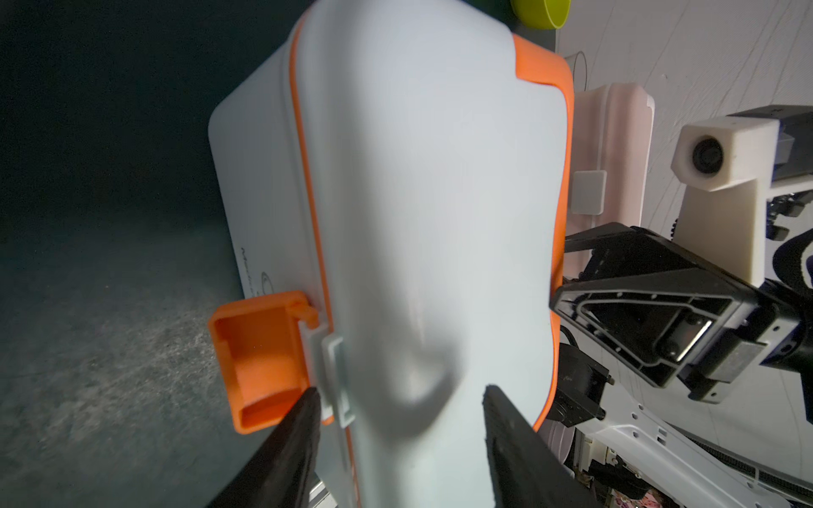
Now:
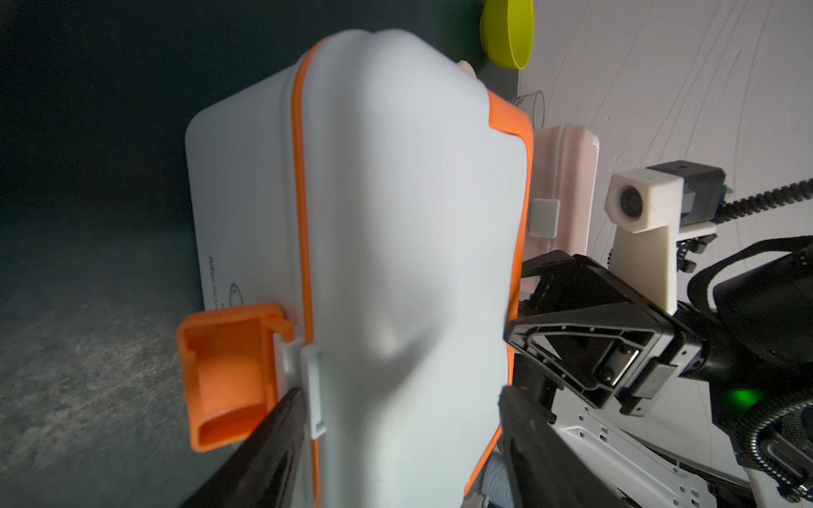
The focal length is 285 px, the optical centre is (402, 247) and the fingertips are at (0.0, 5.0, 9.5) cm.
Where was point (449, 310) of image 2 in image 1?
[481, 284]
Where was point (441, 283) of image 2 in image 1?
[467, 258]
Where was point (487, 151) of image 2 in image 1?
[516, 107]
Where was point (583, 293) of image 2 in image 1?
[642, 265]
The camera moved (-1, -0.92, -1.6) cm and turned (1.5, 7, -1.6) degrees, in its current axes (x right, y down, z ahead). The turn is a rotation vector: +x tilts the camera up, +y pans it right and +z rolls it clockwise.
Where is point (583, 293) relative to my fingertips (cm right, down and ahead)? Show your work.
Match in image 1: (642, 265)
Lens distortion: small, but non-square pixels can throw off triangulation
Estimated depth ≈ 20.9 cm
Right of the camera ≈ 13.4 cm
Down from the camera ≈ 3.2 cm
From the fingertips = (right, down, depth) − fingertips = (13.4, 3.2, 20.9) − (0.0, 5.0, 9.5) = (13.4, -1.8, 11.4) cm
Is that point where the fingertips would close? no
